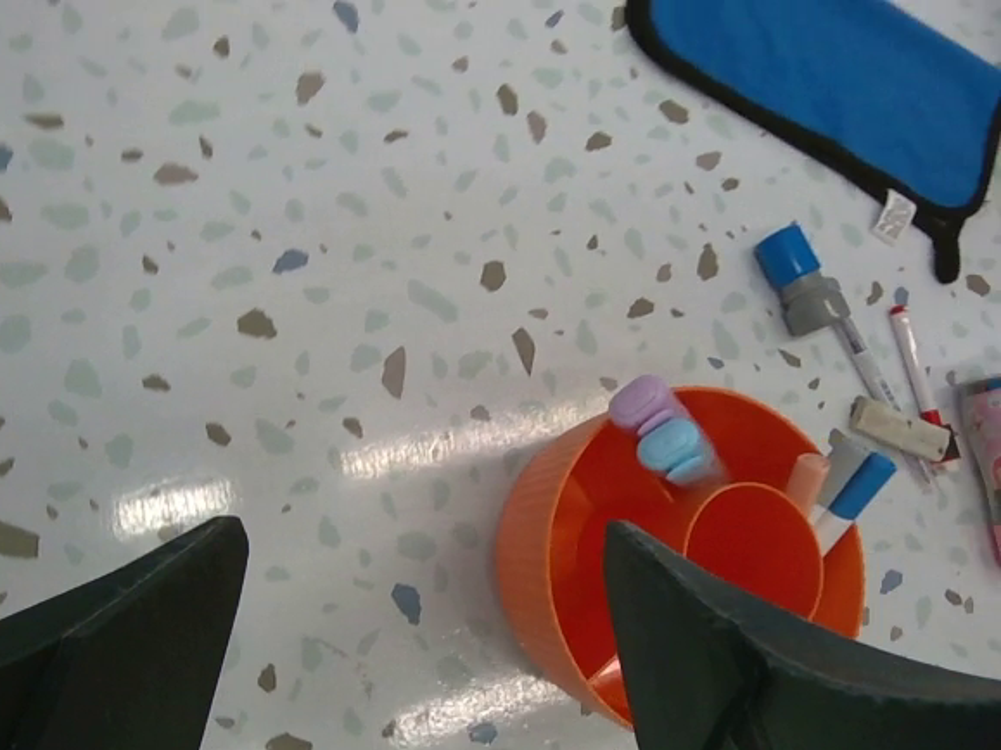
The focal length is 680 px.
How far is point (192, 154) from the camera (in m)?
0.344
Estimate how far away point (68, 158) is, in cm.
32.8
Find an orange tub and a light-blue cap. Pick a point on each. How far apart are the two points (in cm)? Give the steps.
Orange tub: at (588, 483), depth ≈ 33.0 cm
Light-blue cap: at (784, 254), depth ≈ 40.2 cm
Offset in the image plane ≈ 18.5 cm
Depth offset = 40.2 - 33.0 = 7.2 cm
Straight-line distance = √(offset in the image plane² + depth offset²) = √(18.5² + 7.2²) = 19.9 cm
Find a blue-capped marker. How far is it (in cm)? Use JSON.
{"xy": [875, 470], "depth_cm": 27.5}
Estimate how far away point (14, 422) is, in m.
0.302
